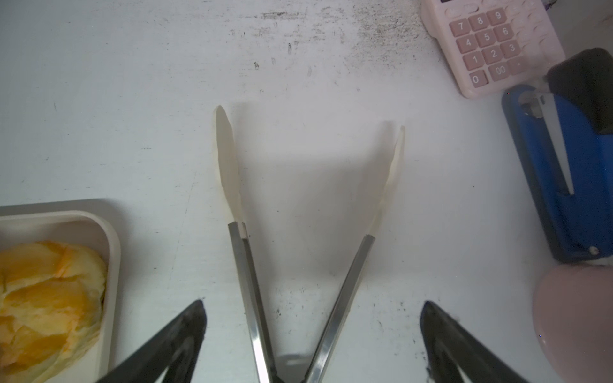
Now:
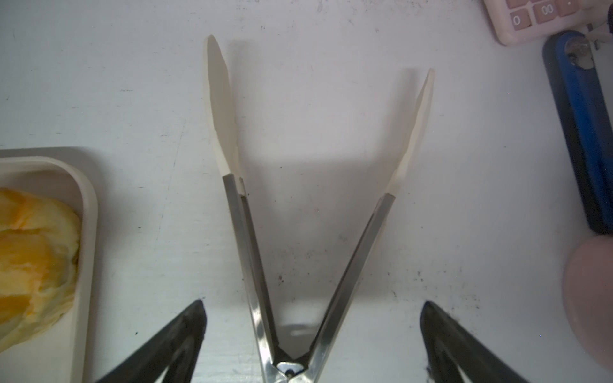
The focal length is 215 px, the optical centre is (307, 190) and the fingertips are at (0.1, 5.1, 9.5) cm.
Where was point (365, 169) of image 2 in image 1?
[350, 209]
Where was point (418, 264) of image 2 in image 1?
[400, 295]
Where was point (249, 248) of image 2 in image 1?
[250, 285]
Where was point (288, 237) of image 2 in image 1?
[284, 274]
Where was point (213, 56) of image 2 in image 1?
[220, 125]
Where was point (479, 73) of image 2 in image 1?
[447, 123]
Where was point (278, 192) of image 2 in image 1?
[275, 233]
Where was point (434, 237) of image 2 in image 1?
[414, 270]
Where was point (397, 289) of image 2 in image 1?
[382, 319]
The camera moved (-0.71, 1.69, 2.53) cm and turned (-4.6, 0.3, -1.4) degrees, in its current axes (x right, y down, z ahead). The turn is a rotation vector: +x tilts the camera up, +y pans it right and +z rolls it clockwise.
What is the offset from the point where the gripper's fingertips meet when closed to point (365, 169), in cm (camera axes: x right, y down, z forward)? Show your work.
Match in image 1: (350, 209)
Lens distortion: small, but non-square pixels can throw off triangulation
Depth ≈ 16.1 cm
Right of the camera = (x - centre x) × depth / focal length = (365 - 307) × 16.1 / 215 = 4.3 cm
Down from the camera = (y - centre y) × depth / focal length = (169 - 190) × 16.1 / 215 = -1.6 cm
From the fingertips = (right, down, depth) - fingertips = (4.3, -1.6, 16.1) - (0.1, 5.1, 9.5) = (4.2, -6.7, 6.6) cm
Would the fingertips close on that exact spot? no
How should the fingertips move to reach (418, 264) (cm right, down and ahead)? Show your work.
Match in image 1: (400, 295)
Lens distortion: small
Without the rotation = (400, 295) rotated by (4.6, -0.3, 1.4) degrees = (393, 276)
Disparity in x = 393 - 418 = -25 px
Pixels from centre = 393 - 307 = 86 px
Depth = (focal length × move right - pixels from centre × move ahead) / disparity = (215 × (-0.71) - 86 × 2.53) / (-25) = (-152.65 - 217.58) / (-25) = -370.23 / (-25) = 14.8 cm
Right of the camera ≈ 7.6 cm
Down from the camera ≈ 4.8 cm
From the fingertips = (right, down, depth) - fingertips = (7.6, 4.8, 14.8) - (0.1, 5.1, 9.5) = (7.5, -0.3, 5.3) cm
Would the fingertips close on that exact spot? no
